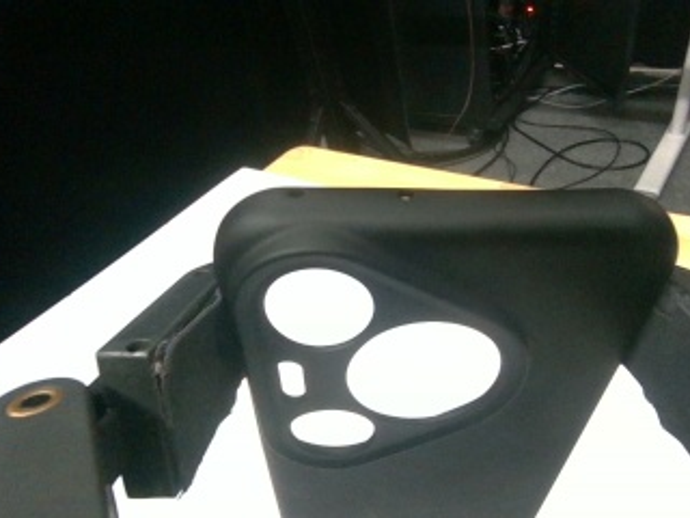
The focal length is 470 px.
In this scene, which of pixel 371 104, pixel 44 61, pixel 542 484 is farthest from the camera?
pixel 371 104

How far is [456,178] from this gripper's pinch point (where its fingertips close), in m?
0.44

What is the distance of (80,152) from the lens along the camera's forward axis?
1.04 metres

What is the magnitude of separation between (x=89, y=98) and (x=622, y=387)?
1122 millimetres

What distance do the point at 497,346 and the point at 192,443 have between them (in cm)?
5.3

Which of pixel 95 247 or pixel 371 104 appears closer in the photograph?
pixel 95 247

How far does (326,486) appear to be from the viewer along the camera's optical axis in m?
0.10

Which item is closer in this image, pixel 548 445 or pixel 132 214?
pixel 548 445

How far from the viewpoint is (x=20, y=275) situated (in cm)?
100.0

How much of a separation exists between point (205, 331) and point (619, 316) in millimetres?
71

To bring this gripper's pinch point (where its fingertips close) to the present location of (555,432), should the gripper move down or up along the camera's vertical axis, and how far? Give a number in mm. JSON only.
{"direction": "down", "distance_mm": 30}

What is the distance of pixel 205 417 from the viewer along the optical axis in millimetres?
82

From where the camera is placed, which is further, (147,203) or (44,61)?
(147,203)

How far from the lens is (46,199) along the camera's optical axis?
1.01 meters

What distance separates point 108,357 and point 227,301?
2.0cm

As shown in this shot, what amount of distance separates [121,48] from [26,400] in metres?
1.20

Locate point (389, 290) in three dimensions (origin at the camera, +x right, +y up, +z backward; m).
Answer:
(0.007, -0.005, -0.075)

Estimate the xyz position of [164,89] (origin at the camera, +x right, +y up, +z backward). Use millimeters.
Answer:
(-433, 412, -1177)

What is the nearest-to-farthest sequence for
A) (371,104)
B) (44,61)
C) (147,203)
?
(44,61), (147,203), (371,104)

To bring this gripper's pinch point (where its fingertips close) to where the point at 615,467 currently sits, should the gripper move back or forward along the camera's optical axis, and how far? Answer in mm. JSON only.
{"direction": "forward", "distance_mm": 136}

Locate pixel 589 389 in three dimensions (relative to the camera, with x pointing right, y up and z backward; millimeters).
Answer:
(47, -25, -86)

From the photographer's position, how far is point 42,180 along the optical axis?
993 mm

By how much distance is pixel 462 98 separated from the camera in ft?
5.07

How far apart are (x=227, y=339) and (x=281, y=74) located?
1.51 metres

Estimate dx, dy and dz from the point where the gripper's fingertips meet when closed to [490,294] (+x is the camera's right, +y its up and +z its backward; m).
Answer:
(0.005, 0.000, 0.036)

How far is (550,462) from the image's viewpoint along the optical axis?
0.10m

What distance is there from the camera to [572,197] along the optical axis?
7.2cm
